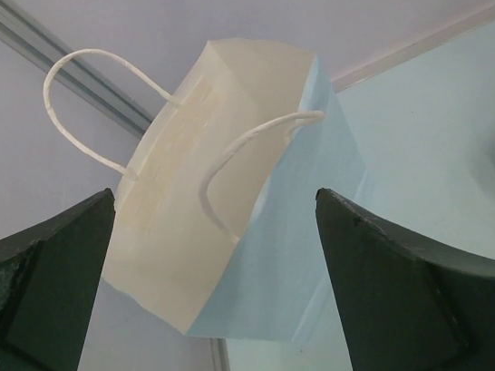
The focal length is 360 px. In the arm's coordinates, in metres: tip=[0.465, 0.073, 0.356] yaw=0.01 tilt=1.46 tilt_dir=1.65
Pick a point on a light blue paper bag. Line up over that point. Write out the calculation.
Light blue paper bag: pixel (287, 237)
Spot straight below the gripper: (369, 309)
Gap right in the image ≈ -0.018 m
Gap up in the image ≈ 0.029 m
Image right, in the arm's axes = (cos(yaw), sin(yaw)) = (cos(0.01), sin(0.01)) = (1.000, 0.010)
Image up, in the arm's axes = (-sin(yaw), cos(yaw)) = (-0.010, 1.000)
Move = gap right * image right + gap up * image up = -0.018 * (1.000, 0.010) + 0.029 * (-0.010, 1.000) = (-0.018, 0.029) m
Target = tip + move = (0.465, 0.073) + (-0.018, 0.029) = (0.447, 0.102) m
Length of the move = sqrt((-0.018)^2 + 0.029^2) = 0.034 m
Already lined up (within 0.02 m)? 0.034 >= 0.02, so no
